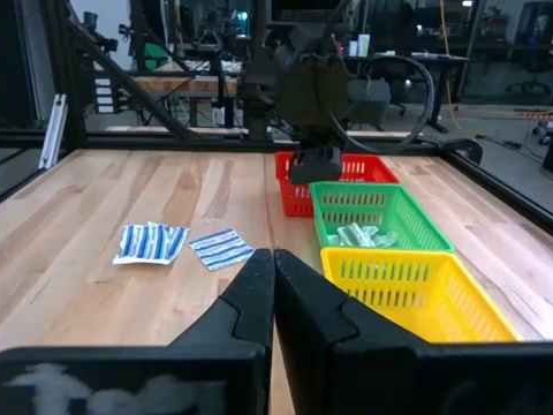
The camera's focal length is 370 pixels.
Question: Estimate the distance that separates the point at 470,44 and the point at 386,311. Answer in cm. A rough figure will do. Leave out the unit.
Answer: 441

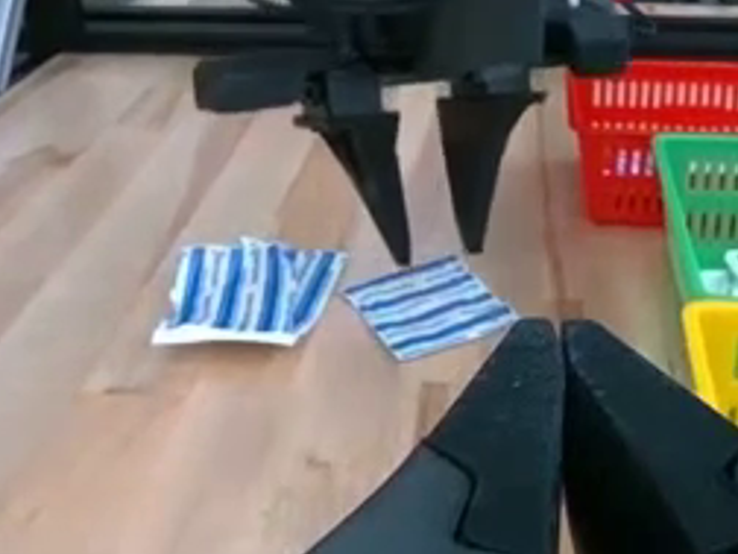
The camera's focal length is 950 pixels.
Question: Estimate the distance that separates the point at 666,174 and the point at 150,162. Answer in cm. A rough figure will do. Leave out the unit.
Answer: 31

